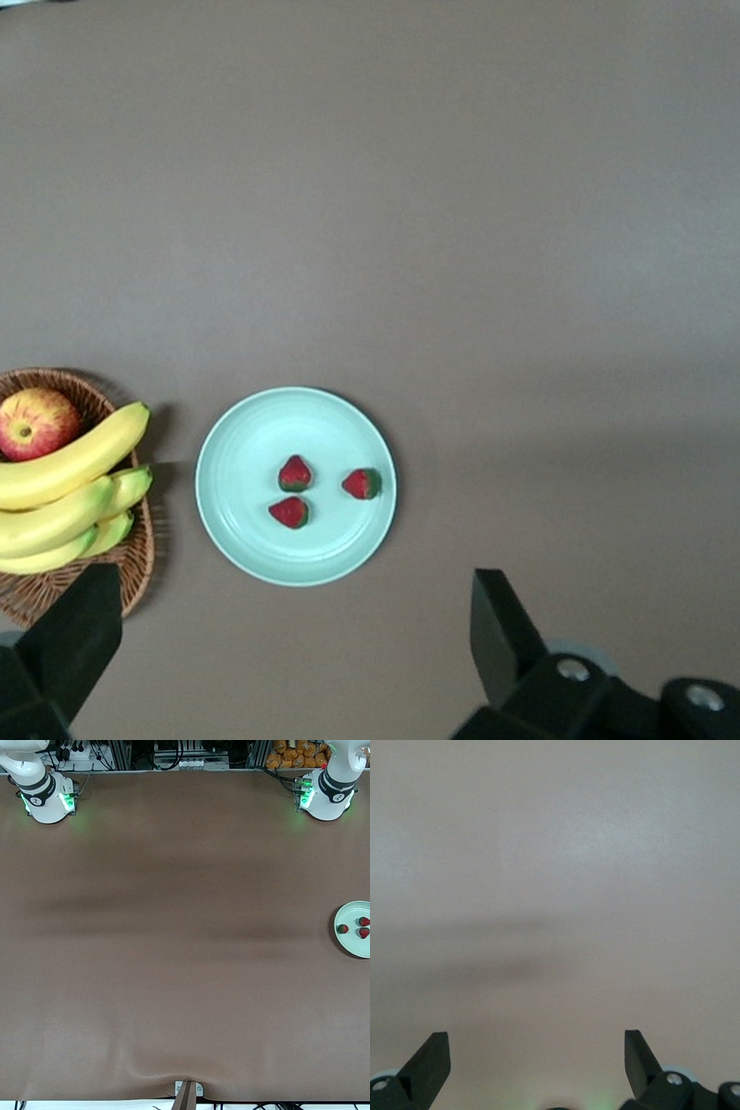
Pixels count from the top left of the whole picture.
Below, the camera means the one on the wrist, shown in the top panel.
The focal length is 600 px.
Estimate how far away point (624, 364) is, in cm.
57.0
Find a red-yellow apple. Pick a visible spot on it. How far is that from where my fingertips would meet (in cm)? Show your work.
Where the fingertips would meet: pixel (296, 602), depth: about 16.4 cm
Red-yellow apple: pixel (34, 424), depth: about 55.4 cm
Forward = object depth - fingertip depth = 55.4 - 16.4 = 39.0 cm
Right of the fingertips: about -26.9 cm
Down from the fingertips: about -1.8 cm
Total distance = sqrt(forward^2 + right^2 + down^2) = sqrt(39.0^2 + (-26.9)^2 + (-1.8)^2) = 47.4 cm
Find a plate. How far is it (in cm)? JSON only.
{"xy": [245, 461], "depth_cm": 60.7}
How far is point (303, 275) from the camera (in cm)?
59.2
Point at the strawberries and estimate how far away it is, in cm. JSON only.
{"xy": [289, 510], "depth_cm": 57.8}
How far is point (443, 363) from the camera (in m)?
0.586
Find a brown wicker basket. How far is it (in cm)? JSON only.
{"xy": [133, 568], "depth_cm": 61.2}
